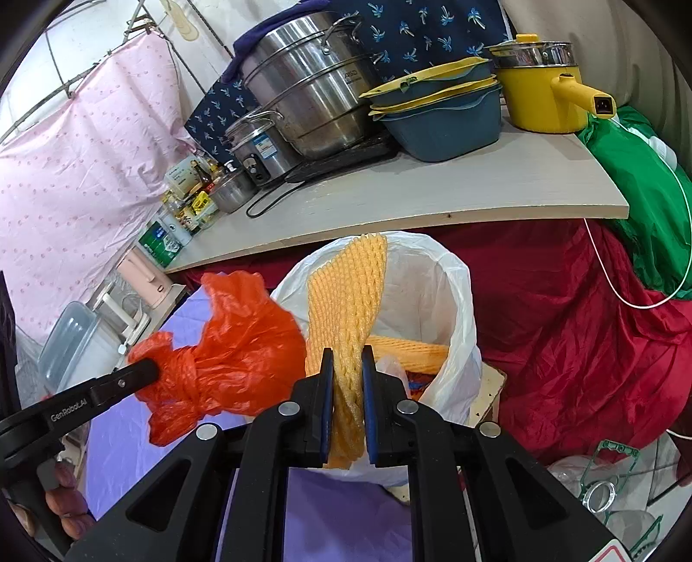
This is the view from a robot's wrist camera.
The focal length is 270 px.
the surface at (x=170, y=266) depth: 0.919 m
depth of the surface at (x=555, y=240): 0.320 m
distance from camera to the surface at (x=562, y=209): 0.193 m
